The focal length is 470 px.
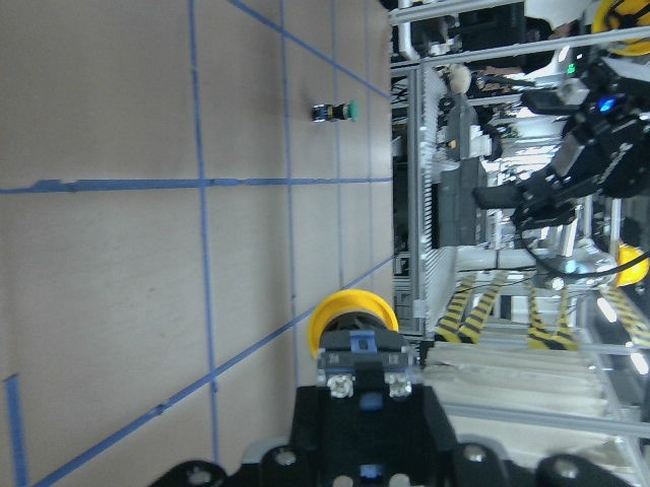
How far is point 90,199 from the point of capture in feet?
1.380

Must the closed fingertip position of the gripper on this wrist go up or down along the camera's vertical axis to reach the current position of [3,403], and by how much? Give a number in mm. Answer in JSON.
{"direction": "down", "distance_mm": 60}

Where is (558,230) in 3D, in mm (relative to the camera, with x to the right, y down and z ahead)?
(207, -13, 425)

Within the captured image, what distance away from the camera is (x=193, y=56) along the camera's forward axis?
0.555 m

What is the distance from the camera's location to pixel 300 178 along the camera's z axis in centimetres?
83.7

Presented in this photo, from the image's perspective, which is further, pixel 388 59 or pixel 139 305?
pixel 388 59

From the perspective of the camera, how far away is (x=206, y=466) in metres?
0.109

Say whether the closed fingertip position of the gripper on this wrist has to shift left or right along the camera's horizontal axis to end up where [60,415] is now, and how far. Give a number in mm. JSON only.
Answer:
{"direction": "left", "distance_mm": 236}

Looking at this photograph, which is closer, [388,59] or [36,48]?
[36,48]

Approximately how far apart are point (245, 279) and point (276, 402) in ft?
0.749

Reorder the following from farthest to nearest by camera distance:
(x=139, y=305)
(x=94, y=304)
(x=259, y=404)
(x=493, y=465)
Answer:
(x=259, y=404) → (x=139, y=305) → (x=94, y=304) → (x=493, y=465)

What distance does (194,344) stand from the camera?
56.1 centimetres

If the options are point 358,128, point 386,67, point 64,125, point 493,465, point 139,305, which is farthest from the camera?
point 386,67

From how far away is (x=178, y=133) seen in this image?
0.531m

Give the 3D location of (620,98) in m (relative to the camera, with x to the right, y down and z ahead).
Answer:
(0.204, -0.102, 0.327)

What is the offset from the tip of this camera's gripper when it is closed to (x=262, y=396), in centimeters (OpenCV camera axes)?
(-11.2, 17.2, 55.6)

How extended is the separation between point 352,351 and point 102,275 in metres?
0.361

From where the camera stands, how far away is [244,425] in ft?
2.190

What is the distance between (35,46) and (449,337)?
1.974m

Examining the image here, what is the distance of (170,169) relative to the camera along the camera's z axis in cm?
51.8

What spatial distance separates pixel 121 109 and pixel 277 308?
1.329ft

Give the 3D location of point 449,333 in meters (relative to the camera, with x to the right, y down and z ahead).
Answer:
(0.541, 0.392, 2.099)

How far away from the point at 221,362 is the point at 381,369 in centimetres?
51.6

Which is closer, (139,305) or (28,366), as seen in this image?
(28,366)

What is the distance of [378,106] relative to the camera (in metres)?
1.305

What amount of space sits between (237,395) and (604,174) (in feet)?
1.690

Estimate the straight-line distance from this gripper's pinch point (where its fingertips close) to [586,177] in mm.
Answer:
295
